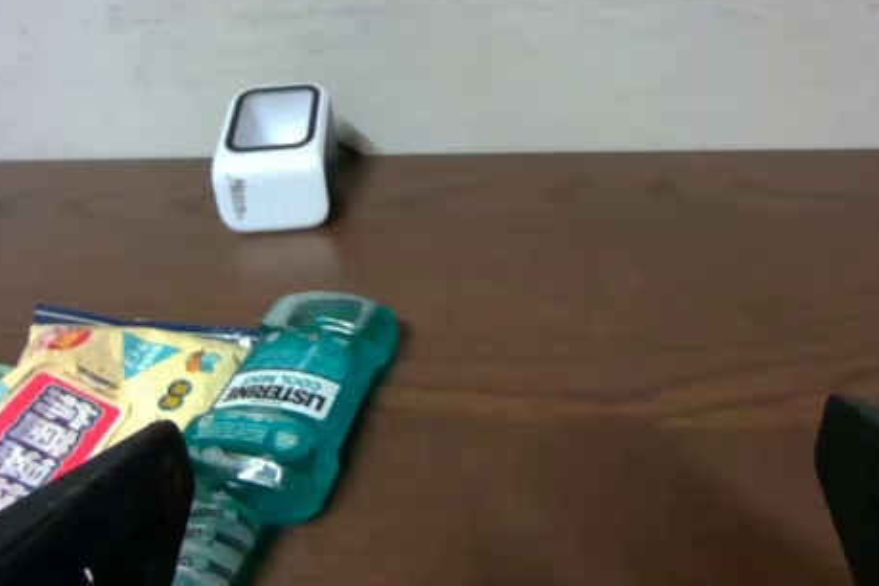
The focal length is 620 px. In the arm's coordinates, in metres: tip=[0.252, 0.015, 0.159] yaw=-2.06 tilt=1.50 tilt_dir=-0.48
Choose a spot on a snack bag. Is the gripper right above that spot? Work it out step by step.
Snack bag: pixel (102, 382)
Spot straight below the gripper: below the picture
Offset right in the picture: about -0.194 m
Offset up in the picture: about 0.163 m
Picture right, in the arm's axes = (cos(yaw), sin(yaw)) = (cos(-2.06), sin(-2.06)) = (-0.470, -0.883)
Picture up, in the arm's axes = (-sin(yaw), cos(yaw)) = (0.883, -0.470)
Move = offset right * picture right + offset up * picture up = -0.194 * (-0.470, -0.883) + 0.163 * (0.883, -0.470) = (0.235, 0.095) m
Goal = tip + move = (0.252, 0.015) + (0.235, 0.095) = (0.487, 0.110) m
Length of the move = sqrt(0.235^2 + 0.095^2) = 0.253 m
Lined up (within 0.02 m)? 0.253 >= 0.02, so no
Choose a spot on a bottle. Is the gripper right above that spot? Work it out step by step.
Bottle: pixel (265, 443)
Spot straight below the gripper: below the picture
Offset right in the picture: about -0.100 m
Offset up in the picture: about 0.121 m
Picture right, in the arm's axes = (cos(yaw), sin(yaw)) = (cos(-2.06), sin(-2.06)) = (-0.470, -0.883)
Picture up, in the arm's axes = (-sin(yaw), cos(yaw)) = (0.883, -0.470)
Move = offset right * picture right + offset up * picture up = -0.100 * (-0.470, -0.883) + 0.121 * (0.883, -0.470) = (0.154, 0.031) m
Goal = tip + move = (0.252, 0.015) + (0.154, 0.031) = (0.406, 0.046) m
Length of the move = sqrt(0.154^2 + 0.031^2) = 0.157 m
Lined up (within 0.02 m)? 0.157 >= 0.02, so no
